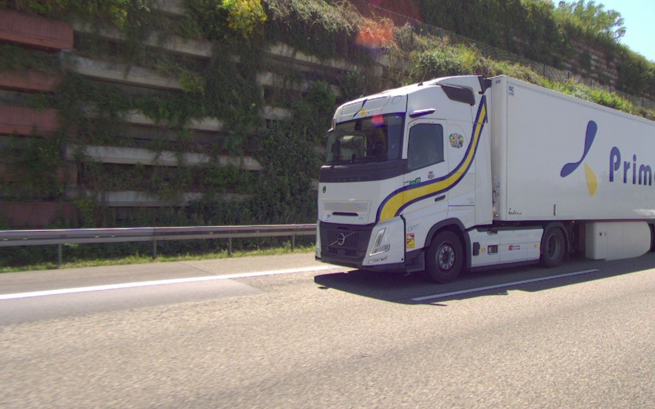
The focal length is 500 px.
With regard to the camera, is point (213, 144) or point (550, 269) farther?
point (213, 144)

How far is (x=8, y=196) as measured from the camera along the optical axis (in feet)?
46.1

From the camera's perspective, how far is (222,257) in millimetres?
12927

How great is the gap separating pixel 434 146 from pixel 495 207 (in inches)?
76.4

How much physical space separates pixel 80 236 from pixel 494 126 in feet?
30.5

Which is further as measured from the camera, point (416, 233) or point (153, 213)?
point (153, 213)

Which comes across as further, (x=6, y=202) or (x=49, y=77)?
(x=49, y=77)

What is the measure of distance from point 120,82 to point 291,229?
7281mm

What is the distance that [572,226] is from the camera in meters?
12.7

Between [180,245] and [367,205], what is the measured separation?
24.5 ft

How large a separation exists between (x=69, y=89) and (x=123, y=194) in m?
3.15

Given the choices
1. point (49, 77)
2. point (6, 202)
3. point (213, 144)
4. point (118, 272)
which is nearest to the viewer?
point (118, 272)

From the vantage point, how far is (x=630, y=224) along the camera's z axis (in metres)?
13.5

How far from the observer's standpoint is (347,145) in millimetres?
10683

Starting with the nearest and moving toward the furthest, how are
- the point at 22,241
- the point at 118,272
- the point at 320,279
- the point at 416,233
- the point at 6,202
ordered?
the point at 416,233
the point at 320,279
the point at 118,272
the point at 22,241
the point at 6,202

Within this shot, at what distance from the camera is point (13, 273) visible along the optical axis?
1011 cm

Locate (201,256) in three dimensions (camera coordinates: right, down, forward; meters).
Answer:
(-3.07, 1.22, 12.66)

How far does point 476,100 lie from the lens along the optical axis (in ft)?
31.5

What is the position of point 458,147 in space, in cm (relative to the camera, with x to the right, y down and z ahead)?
(251, -103, 932)

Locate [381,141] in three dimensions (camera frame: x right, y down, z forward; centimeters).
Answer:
(122, -137, 1121)

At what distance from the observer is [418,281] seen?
909 centimetres

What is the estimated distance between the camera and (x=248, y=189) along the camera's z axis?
57.2ft

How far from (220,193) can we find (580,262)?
1104 centimetres
